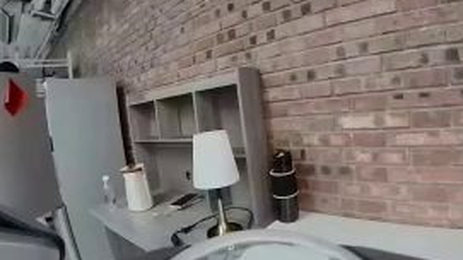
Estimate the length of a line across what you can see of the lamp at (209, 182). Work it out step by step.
Actual span ≈ 14.0 cm
Endpoints: (193, 184), (236, 181)
Span in pixels = √((236 − 193)² + (184 − 181)²) = 43 px
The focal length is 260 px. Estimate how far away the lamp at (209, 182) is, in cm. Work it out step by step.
Depth = focal length × actual span / span in pixels = 260 × 14.0 / 43 = 84.7 cm
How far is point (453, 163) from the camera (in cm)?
65.5
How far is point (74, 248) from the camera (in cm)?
142.8
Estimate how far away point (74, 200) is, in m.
1.46
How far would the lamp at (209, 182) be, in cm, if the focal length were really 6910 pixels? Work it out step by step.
Depth = focal length × actual span / span in pixels = 6910 × 14.0 / 43 = 2249.8 cm
